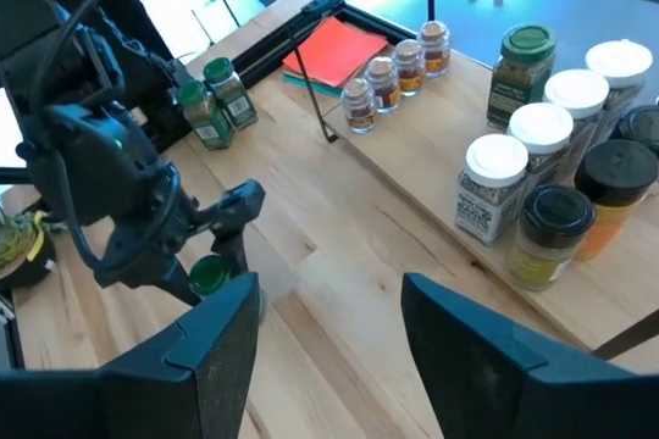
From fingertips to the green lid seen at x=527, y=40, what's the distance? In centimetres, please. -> 37.4
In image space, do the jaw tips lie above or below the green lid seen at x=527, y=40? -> below
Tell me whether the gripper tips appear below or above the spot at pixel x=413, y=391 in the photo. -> above
